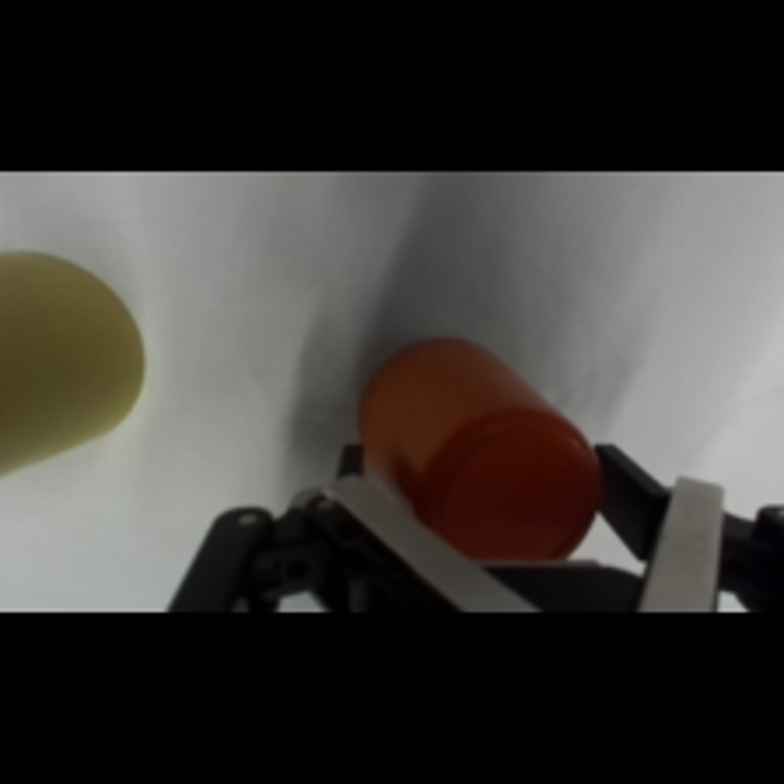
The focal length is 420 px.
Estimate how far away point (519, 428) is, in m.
0.117
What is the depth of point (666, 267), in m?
0.198
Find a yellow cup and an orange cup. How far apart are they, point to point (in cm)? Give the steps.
Yellow cup: at (71, 355), depth ≈ 13.3 cm
Orange cup: at (481, 460), depth ≈ 11.5 cm
Difference in the image plane ≈ 12.8 cm
Depth difference = 13.3 - 11.5 = 1.8 cm
Total distance = sqrt(difference in the image plane^2 + depth difference^2) = sqrt(12.8^2 + 1.8^2) = 12.9 cm
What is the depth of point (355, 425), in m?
0.192
